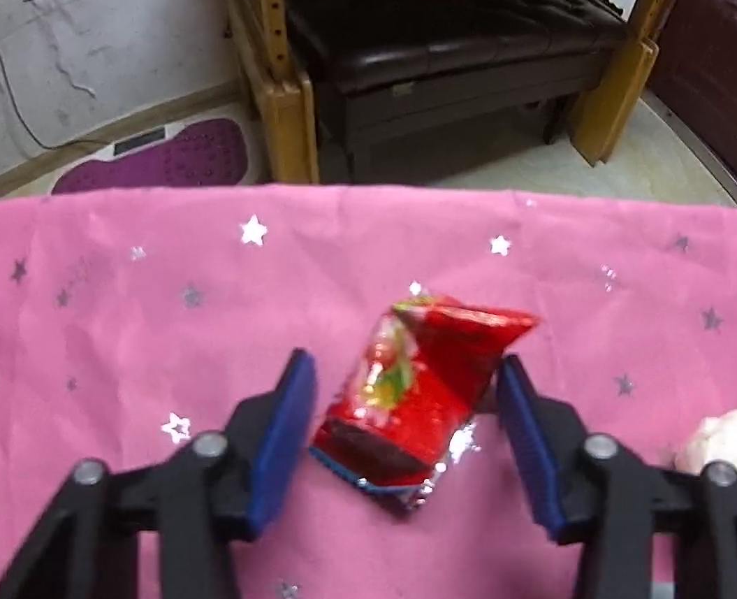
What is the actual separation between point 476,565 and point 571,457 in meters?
0.053

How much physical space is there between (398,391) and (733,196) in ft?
6.223

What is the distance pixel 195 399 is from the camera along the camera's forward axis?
0.411 ft

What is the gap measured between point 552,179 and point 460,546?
133.2 cm

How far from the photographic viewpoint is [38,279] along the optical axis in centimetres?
14.2

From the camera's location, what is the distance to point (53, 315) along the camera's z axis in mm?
135

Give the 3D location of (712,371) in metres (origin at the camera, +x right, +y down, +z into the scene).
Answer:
(0.135, 0.032, 0.129)

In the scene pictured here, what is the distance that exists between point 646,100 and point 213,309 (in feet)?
6.778

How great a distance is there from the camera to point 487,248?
0.153 meters

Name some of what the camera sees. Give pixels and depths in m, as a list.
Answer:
- pink cloth [119,311]: 0.137 m
- red wrapper [422,395]: 0.111 m
- pink-clothed table [84,325]: 0.134 m

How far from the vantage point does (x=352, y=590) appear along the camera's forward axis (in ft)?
0.332

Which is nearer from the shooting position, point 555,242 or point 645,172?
point 555,242

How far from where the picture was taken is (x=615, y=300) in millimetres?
143

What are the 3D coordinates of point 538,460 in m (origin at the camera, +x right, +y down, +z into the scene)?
(0.034, 0.034, 0.079)

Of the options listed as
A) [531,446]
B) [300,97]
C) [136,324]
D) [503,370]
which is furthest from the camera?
[300,97]

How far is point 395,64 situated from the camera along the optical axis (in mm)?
691

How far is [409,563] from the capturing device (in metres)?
0.105

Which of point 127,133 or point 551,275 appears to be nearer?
point 551,275
